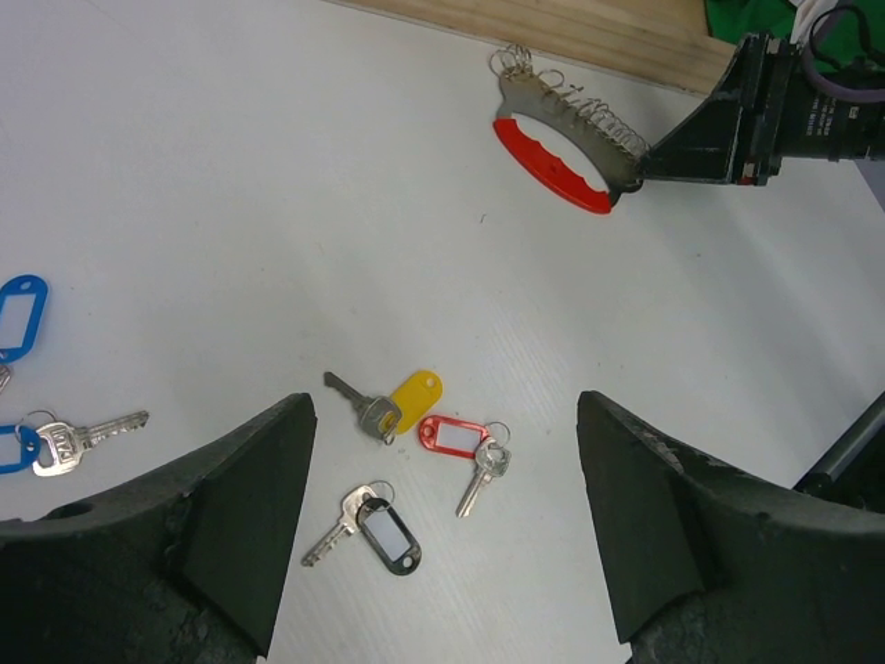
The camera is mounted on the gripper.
[request] Assuming the yellow tag stays put, should the black-tagged key at (382,526) be carried down or up in the picture to reach it?
[reply] Up.
[request] Is the black-tagged key at (382,526) narrow enough relative to a 8.3 mm gripper opening?
[reply] No.
[request] To reach the blue-tagged key at (29,439), which way would the black-tagged key at (382,526) need to slide across the image, right or left?
[reply] Left.
[request] Is the red-tagged key at (452,436) skinnier than 9 mm?
[reply] No.
